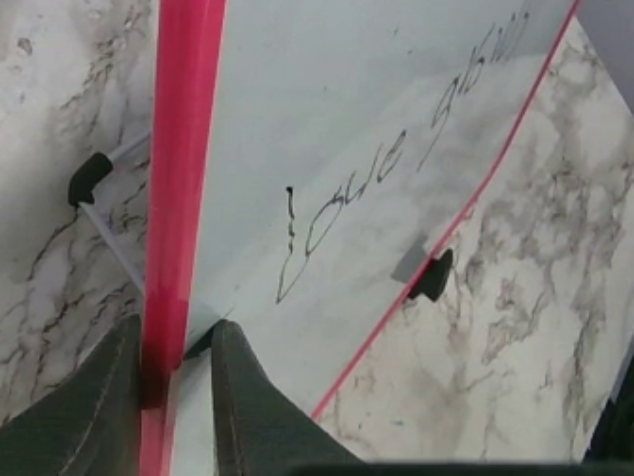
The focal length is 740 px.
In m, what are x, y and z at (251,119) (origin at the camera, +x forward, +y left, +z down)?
(0.113, 0.010, -0.018)

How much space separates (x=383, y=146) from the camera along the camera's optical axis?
0.193 m

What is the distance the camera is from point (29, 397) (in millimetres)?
278

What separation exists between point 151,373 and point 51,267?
0.184m

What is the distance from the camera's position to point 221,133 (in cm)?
10.5

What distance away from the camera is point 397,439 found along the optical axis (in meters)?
0.412

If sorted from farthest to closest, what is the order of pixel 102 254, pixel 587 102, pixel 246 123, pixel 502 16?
pixel 587 102, pixel 102 254, pixel 502 16, pixel 246 123

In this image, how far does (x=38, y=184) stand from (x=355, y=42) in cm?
20.5

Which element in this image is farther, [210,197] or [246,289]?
[246,289]

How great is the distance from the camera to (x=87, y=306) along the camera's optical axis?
30.3 cm

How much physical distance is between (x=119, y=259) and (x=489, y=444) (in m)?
0.267

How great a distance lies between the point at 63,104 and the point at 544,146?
387mm

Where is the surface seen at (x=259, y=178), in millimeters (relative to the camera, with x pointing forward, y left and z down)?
(127, 10, -10)

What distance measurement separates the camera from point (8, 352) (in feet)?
0.905

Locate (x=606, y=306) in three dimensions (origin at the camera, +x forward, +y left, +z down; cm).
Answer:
(59.3, -21.7, 5.2)

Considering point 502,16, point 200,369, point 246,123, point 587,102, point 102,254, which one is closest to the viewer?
point 246,123

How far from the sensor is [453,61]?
0.214 m

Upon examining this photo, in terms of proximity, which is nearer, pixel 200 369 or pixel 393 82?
pixel 200 369

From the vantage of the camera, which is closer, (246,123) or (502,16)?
(246,123)

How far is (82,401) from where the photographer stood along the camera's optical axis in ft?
0.315

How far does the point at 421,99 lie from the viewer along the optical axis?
0.663 feet

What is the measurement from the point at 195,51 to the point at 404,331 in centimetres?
36.1

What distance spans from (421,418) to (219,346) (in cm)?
32.4
